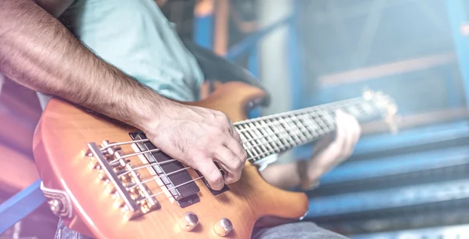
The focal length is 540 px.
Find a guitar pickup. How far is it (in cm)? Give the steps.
Location: (169, 173)
Edge pixels: (134, 132), (195, 202)
Apparent size = √((195 - 134)² + (202 - 132)²) = 93 px
Actual size ≈ 12.4 cm
Distance from the camera = focal length · actual size / apparent size = 540 · 12.4 / 93 = 72.0 cm
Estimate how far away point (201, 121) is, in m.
0.75
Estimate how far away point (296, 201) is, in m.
0.88
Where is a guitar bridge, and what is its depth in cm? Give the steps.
Location: (121, 182)
Edge pixels: (92, 143), (145, 212)
Apparent size = √((145 - 92)² + (212 - 143)²) = 87 px
Actual size ≈ 10.8 cm
Distance from the camera = focal length · actual size / apparent size = 540 · 10.8 / 87 = 67.0 cm
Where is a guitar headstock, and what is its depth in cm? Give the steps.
Location: (384, 107)
Edge pixels: (370, 89), (397, 128)
Apparent size = √((397 - 370)² + (128 - 89)²) = 47 px
Actual size ≈ 12.0 cm
Distance from the camera = focal length · actual size / apparent size = 540 · 12.0 / 47 = 137.9 cm
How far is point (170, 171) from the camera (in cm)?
72.0
